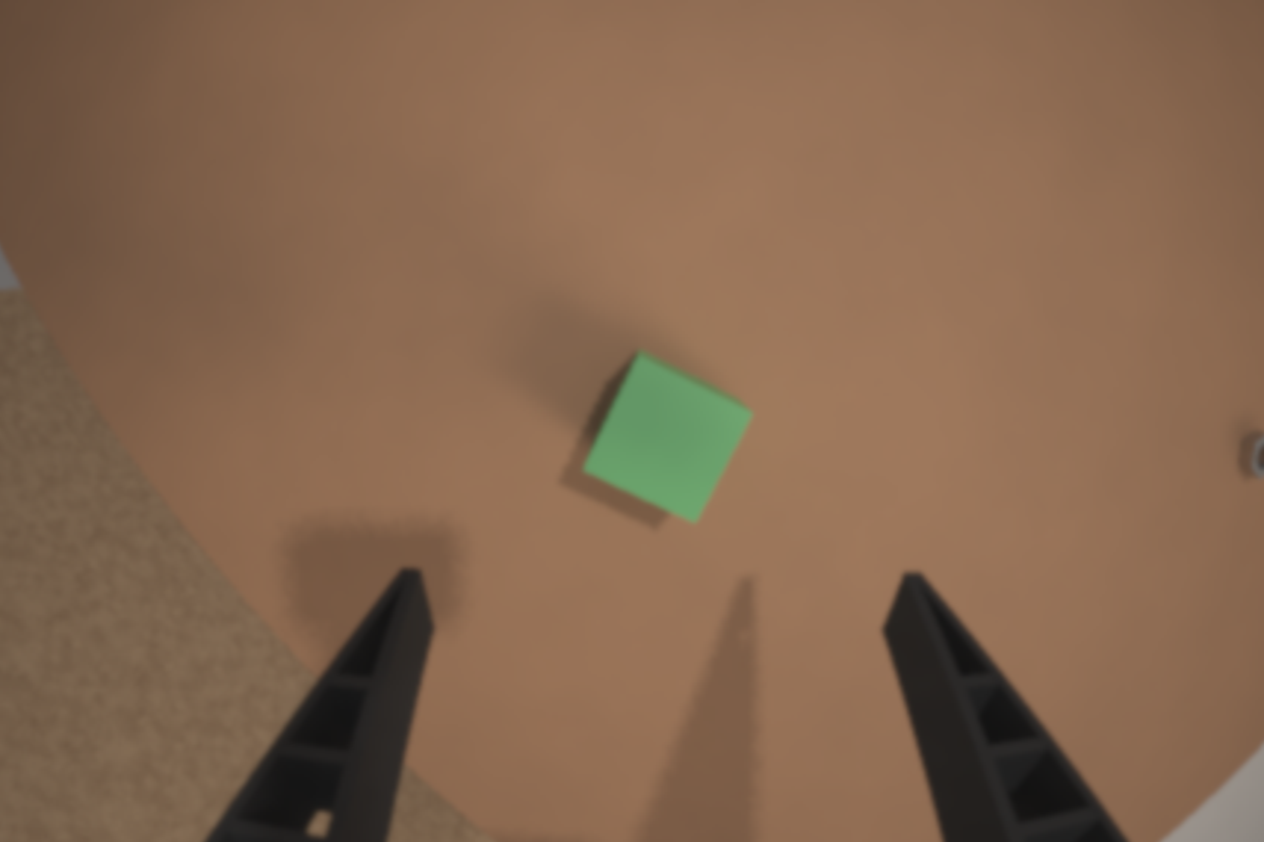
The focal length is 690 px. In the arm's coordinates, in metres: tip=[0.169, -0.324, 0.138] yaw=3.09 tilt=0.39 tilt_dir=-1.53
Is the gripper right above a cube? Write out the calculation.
Cube: pixel (668, 435)
Going straight down, the gripper lands at: (658, 497)
Gap right in the picture ~ 0.001 m
Gap up in the picture ~ 0.025 m
Picture right, in the arm's axes = (cos(yaw), sin(yaw)) = (cos(3.09), sin(3.09)) = (-0.999, 0.052)
Picture up, in the arm's axes = (-sin(yaw), cos(yaw)) = (-0.052, -0.999)
Move = gap right * picture right + gap up * picture up = 0.001 * (-0.999, 0.052) + 0.025 * (-0.052, -0.999) = (-0.002, -0.025) m
Goal = tip + move = (0.169, -0.324) + (-0.002, -0.025) = (0.167, -0.349) m
Length of the move = sqrt((-0.002)**2 + (-0.025)**2) = 0.025 m
Lined up (within 0.02 m)? 0.025 >= 0.02, so no
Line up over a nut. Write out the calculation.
Nut: pixel (1256, 453)
Going straight down, the gripper lands at: (658, 497)
Gap right in the picture ~ 0.233 m
Gap up in the picture ~ 0.023 m
Picture right, in the arm's axes = (cos(yaw), sin(yaw)) = (cos(3.09), sin(3.09)) = (-0.999, 0.052)
Picture up, in the arm's axes = (-sin(yaw), cos(yaw)) = (-0.052, -0.999)
Move = gap right * picture right + gap up * picture up = 0.233 * (-0.999, 0.052) + 0.023 * (-0.052, -0.999) = (-0.234, -0.011) m
Goal = tip + move = (0.169, -0.324) + (-0.234, -0.011) = (-0.065, -0.335) m
Length of the move = sqrt((-0.234)**2 + (-0.011)**2) = 0.234 m
Lined up already (within 0.02 m)? 0.234 >= 0.02, so no
